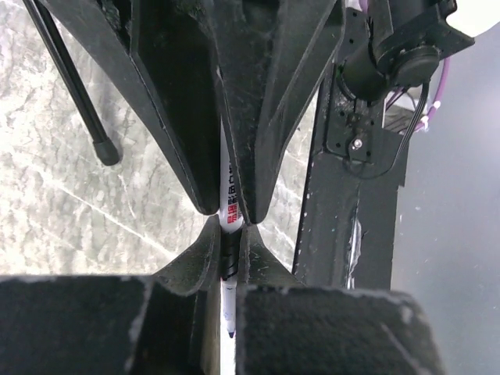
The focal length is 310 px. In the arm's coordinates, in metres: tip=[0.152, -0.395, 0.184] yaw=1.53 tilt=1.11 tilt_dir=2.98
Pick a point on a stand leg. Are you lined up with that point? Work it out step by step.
Stand leg: pixel (106, 151)
Going straight down, the gripper lands at: (236, 225)
Error right in the picture ≈ -0.098 m
Error up in the picture ≈ 0.079 m
Picture right, in the arm's axes = (cos(yaw), sin(yaw)) = (cos(1.53), sin(1.53)) = (0.041, 0.999)
Picture up, in the arm's axes = (-sin(yaw), cos(yaw)) = (-0.999, 0.041)
Move = error right * picture right + error up * picture up = -0.098 * (0.041, 0.999) + 0.079 * (-0.999, 0.041) = (-0.083, -0.095) m
New position = tip + move = (0.152, -0.395) + (-0.083, -0.095) = (0.069, -0.490) m
Distance to move = sqrt((-0.083)^2 + (-0.095)^2) = 0.126 m
Lined up (within 0.02 m)? 0.126 >= 0.02, so no
